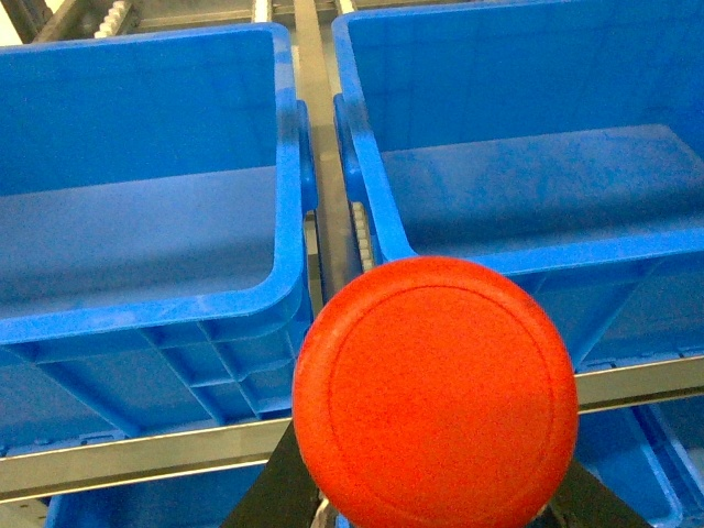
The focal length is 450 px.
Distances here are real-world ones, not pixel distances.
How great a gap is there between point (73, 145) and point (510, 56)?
0.462m

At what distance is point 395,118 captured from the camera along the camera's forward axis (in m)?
0.490

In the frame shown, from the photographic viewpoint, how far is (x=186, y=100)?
439mm

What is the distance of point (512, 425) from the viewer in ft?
0.187

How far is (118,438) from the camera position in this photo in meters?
0.311

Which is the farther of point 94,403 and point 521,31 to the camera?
point 521,31

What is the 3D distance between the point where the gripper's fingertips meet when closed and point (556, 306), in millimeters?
185

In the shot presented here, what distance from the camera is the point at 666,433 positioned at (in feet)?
2.204

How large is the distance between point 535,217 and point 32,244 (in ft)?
1.735

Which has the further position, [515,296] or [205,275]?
[205,275]

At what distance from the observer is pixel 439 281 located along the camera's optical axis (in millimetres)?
62

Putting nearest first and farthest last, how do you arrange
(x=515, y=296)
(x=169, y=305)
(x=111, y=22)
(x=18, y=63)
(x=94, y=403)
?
(x=515, y=296), (x=169, y=305), (x=94, y=403), (x=18, y=63), (x=111, y=22)

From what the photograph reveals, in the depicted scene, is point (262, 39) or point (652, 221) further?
point (652, 221)

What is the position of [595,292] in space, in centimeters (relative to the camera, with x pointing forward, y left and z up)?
(25.0, -13.2, -0.9)

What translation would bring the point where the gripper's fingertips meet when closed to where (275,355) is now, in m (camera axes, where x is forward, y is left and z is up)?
(0.164, 0.059, -0.025)

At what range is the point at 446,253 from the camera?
44.4 centimetres

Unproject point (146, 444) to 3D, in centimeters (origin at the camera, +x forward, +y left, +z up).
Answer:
(31.8, 15.4, -12.1)

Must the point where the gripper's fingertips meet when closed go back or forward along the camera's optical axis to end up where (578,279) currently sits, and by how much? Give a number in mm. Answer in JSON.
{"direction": "forward", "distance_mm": 134}

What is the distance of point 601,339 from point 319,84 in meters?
0.483

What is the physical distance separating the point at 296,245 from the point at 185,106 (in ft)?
0.977

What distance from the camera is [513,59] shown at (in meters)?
0.455

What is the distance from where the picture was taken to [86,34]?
0.875 metres

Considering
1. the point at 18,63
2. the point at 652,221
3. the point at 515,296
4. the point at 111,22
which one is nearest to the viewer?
the point at 515,296

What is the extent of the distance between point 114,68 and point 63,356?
307mm

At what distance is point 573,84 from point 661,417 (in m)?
0.532

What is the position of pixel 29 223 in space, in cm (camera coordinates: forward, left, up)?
(47.9, 35.9, 5.6)

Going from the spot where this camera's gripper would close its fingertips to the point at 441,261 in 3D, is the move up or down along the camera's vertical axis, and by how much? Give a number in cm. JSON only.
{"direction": "up", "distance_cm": 2.5}
